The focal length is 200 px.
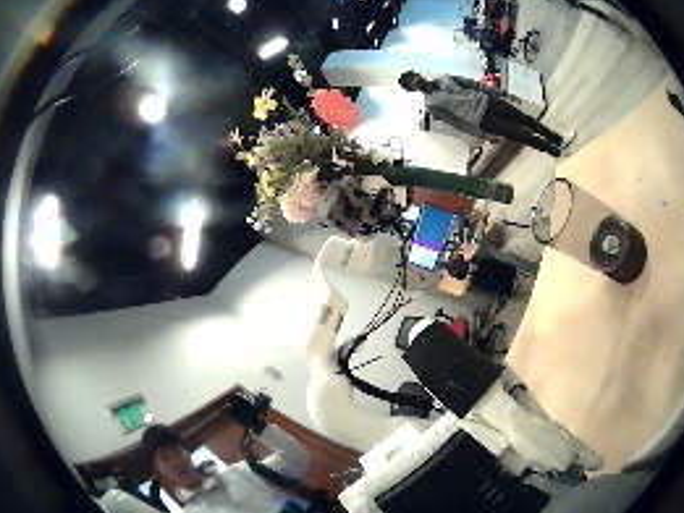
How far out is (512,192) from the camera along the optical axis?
9.06 inches

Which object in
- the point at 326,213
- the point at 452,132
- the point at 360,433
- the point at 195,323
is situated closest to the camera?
the point at 326,213

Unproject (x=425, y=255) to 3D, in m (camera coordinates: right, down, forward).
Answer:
(0.918, -0.015, 2.046)

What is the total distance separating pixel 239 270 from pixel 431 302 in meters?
2.867

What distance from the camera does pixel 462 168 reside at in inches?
137.80

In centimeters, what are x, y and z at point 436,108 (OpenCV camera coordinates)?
(77.7, -128.7, 132.0)

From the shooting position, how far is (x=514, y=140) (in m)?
1.156

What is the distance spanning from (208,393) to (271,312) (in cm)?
117.0

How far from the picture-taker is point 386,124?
385.8 centimetres

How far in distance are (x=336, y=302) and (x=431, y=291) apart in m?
2.635

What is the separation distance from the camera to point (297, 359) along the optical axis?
180.7 cm

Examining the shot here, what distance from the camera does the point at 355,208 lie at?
0.277 meters

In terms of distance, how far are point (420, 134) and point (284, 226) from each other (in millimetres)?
3489

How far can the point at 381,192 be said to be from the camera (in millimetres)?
297

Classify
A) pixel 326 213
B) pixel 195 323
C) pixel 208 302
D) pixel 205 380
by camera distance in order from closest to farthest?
1. pixel 326 213
2. pixel 205 380
3. pixel 195 323
4. pixel 208 302

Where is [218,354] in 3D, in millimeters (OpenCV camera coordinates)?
(-1258, 972, 1689)

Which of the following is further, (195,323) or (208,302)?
(208,302)

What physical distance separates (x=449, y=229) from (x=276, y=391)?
86.68 inches

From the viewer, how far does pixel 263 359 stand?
1.759 meters

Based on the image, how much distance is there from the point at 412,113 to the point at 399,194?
4.750 metres

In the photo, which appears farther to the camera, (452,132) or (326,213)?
(452,132)

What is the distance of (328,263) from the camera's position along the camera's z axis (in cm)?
56.0

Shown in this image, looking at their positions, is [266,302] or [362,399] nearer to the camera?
[362,399]
